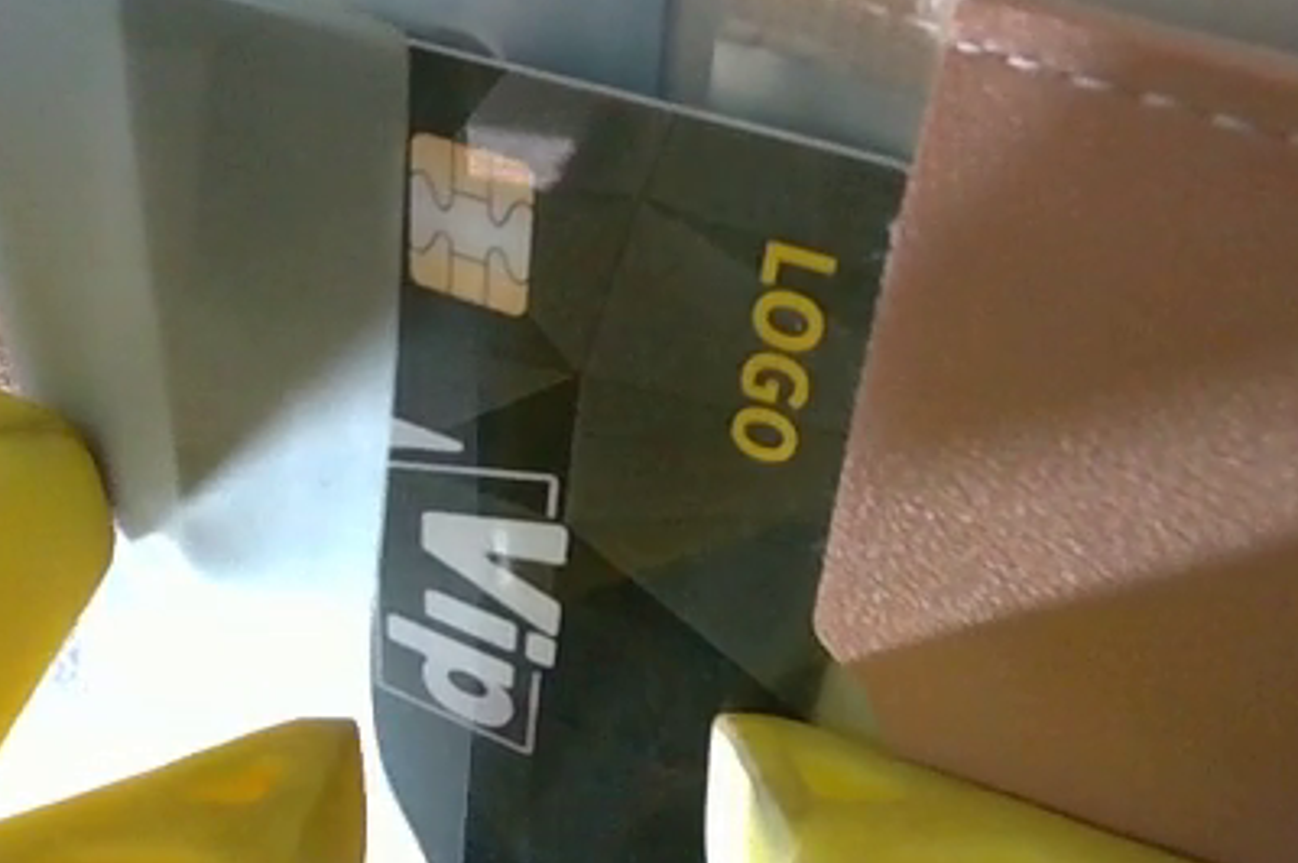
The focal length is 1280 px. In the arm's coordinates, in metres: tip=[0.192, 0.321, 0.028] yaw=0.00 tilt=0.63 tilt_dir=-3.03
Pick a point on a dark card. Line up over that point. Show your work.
Dark card: pixel (595, 488)
Spot straight below the gripper: (584, 732)
Error right in the picture ~ 0.000 m
Error up in the picture ~ 0.024 m
Picture right, in the arm's axes = (cos(yaw), sin(yaw)) = (cos(0.00), sin(0.00)) = (1.000, 0.000)
Picture up, in the arm's axes = (-sin(yaw), cos(yaw)) = (0.000, 1.000)
Move = error right * picture right + error up * picture up = 0.000 * (1.000, 0.000) + 0.024 * (0.000, 1.000) = (0.000, 0.024) m
Goal = tip + move = (0.192, 0.321) + (0.000, 0.024) = (0.192, 0.345) m
Length of the move = sqrt(0.000**2 + 0.024**2) = 0.024 m
Lined up before moving (within 0.02 m)? 0.024 >= 0.02, so no
